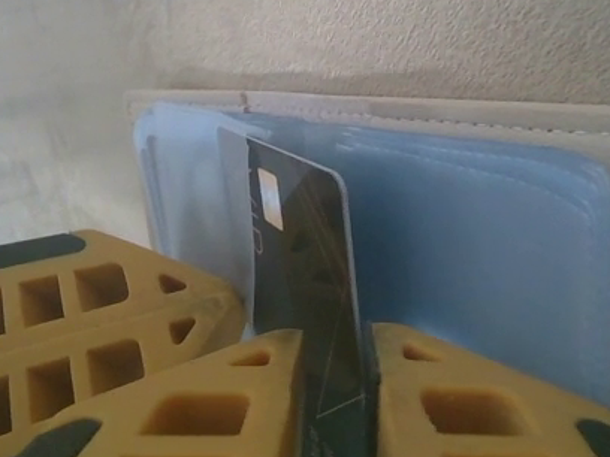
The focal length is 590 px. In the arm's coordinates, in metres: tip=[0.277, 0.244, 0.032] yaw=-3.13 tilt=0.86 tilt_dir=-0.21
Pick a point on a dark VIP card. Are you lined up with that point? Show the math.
Dark VIP card: pixel (305, 293)
Where the gripper would land if lowered vertically: (360, 341)
Gap right in the image: about -0.017 m
Gap up in the image: about 0.000 m
Image right, in the arm's axes = (cos(yaw), sin(yaw)) = (cos(-3.13), sin(-3.13)) = (-1.000, -0.012)
Image up, in the arm's axes = (-sin(yaw), cos(yaw)) = (0.012, -1.000)
Move = gap right * image right + gap up * image up = -0.017 * (-1.000, -0.012) + 0.000 * (0.012, -1.000) = (0.017, 0.000) m
Target = tip + move = (0.277, 0.244) + (0.017, 0.000) = (0.294, 0.244) m
Distance to move = sqrt(0.017^2 + 0.000^2) = 0.017 m
Lined up (within 0.02 m)? 0.017 < 0.02, so yes
